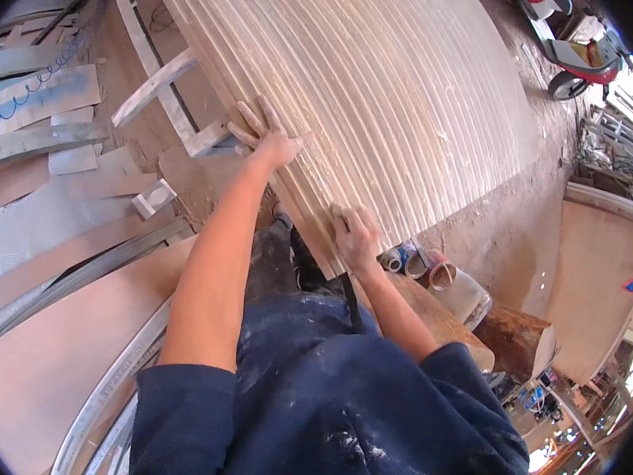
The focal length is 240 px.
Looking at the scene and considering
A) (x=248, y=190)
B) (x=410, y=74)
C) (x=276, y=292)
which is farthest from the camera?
(x=276, y=292)

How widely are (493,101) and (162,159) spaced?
142.3cm

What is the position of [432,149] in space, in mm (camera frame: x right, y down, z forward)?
(246, -186, 449)

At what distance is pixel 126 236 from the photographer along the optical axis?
36.20 inches

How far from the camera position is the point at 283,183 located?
45.6cm

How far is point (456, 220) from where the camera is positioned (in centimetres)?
132.9

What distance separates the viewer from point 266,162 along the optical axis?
1.076ft

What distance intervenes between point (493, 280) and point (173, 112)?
2089 millimetres

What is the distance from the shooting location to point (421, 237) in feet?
4.44

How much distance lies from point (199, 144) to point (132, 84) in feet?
3.16

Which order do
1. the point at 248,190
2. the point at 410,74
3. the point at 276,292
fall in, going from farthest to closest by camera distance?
the point at 276,292 > the point at 410,74 > the point at 248,190

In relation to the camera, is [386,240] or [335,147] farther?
[386,240]

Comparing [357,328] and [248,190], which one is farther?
[357,328]

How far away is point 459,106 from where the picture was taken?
1.354 ft

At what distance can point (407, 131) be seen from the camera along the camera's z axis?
1.424 ft

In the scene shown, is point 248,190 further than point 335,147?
No

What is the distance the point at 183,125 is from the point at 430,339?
646 millimetres

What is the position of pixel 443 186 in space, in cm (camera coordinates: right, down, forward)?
(28.3, -11.2, 48.0)

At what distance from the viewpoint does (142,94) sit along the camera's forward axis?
373 millimetres

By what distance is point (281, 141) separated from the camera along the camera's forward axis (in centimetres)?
36.4

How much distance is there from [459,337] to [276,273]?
700 mm

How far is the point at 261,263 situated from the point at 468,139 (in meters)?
0.60

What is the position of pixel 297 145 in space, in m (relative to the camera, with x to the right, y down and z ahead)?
(-0.030, -0.153, 0.382)
